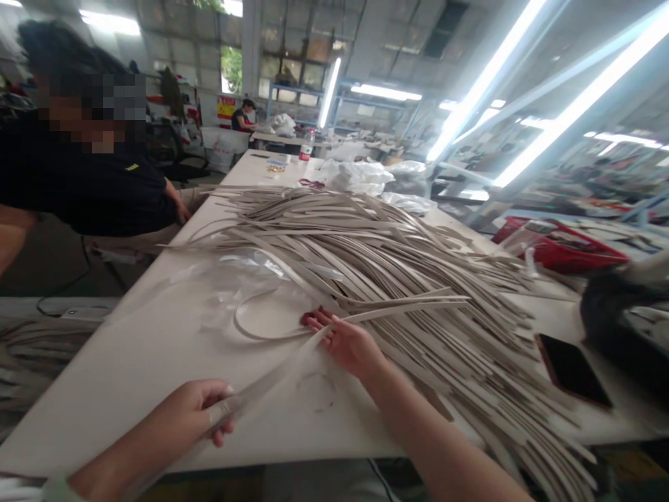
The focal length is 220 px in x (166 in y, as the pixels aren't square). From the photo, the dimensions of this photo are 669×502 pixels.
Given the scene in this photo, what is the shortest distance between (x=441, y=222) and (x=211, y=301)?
1.173 m

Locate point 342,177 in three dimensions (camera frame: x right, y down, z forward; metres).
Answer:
(0.026, -0.468, 1.074)

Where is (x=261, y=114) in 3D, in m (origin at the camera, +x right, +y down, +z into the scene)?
(-2.250, -5.496, 6.434)

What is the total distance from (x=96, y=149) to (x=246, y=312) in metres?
0.654

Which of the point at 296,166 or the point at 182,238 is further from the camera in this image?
the point at 296,166

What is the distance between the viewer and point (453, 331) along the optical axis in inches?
19.14

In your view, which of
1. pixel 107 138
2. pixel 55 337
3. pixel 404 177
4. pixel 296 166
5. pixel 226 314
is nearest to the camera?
pixel 226 314

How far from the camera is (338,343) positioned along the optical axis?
0.395 meters

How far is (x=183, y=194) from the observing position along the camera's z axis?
981mm

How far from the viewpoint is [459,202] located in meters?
1.797

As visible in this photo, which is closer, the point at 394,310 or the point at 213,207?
the point at 394,310

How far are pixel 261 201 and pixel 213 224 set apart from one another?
0.360 meters

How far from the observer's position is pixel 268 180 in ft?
4.035

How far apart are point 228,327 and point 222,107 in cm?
832.3

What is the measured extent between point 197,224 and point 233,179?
626 millimetres

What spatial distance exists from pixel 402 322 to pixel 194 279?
46.5 centimetres

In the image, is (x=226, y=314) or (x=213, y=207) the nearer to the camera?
(x=226, y=314)

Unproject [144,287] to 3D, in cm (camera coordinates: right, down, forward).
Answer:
(-40.0, 10.3, 39.4)

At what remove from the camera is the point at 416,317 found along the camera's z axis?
48.7 centimetres

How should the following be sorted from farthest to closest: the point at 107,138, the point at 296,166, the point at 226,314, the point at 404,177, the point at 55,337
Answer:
the point at 296,166, the point at 404,177, the point at 55,337, the point at 107,138, the point at 226,314

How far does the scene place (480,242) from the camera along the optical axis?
0.987 m

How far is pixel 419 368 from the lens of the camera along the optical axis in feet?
1.332

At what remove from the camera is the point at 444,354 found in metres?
0.438
